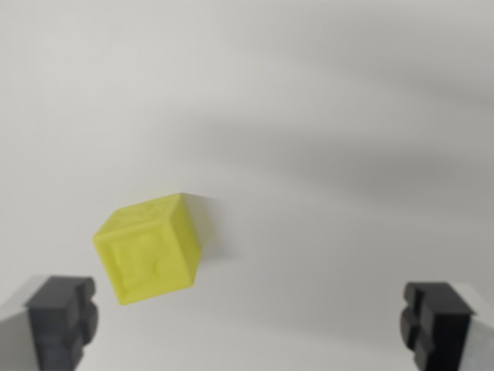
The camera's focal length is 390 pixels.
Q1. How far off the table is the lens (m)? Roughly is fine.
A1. 0.30

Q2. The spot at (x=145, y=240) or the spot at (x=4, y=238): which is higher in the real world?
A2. spot at (x=145, y=240)

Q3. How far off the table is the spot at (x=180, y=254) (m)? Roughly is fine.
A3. 0.05

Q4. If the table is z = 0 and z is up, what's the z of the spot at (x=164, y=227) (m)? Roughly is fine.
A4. 0.05

